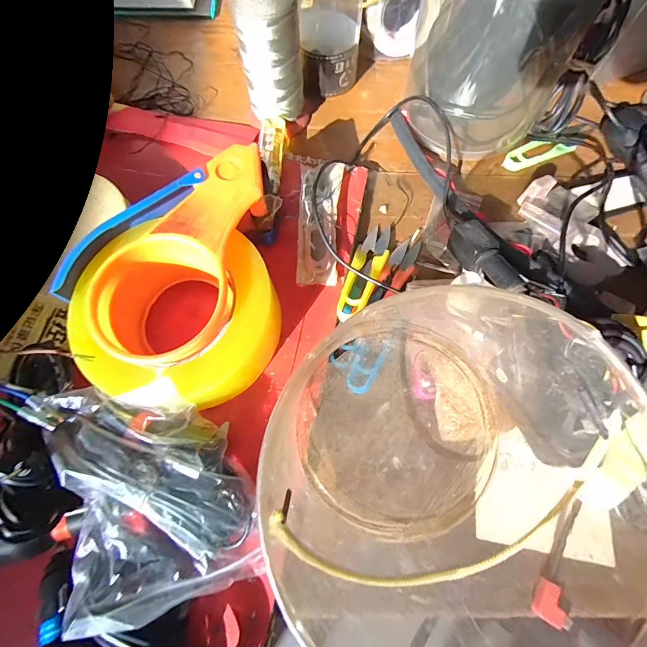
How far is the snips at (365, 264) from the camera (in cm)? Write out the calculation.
Edges: (378, 225), (337, 322)
Actual span ≈ 8.2 cm
Apparent span = √((378 - 337)² + (322 - 225)²) = 105 px
Focal length ≈ 350 px
Depth = focal length × actual span / apparent span = 350 × 8.2 / 105 = 27.3 cm
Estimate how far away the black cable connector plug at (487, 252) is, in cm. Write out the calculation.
Edges: (460, 220), (510, 290)
Actual span ≈ 6.1 cm
Apparent span = √((510 - 460)² + (290 - 220)²) = 86 px
Depth = focal length × actual span / apparent span = 350 × 6.1 / 86 = 24.8 cm
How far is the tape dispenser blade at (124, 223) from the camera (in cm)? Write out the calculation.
Edges: (53, 296), (196, 169)
Actual span ≈ 12.0 cm
Apparent span = √((196 - 53)² + (296 - 169)²) = 191 px
Depth = focal length × actual span / apparent span = 350 × 12.0 / 191 = 22.0 cm
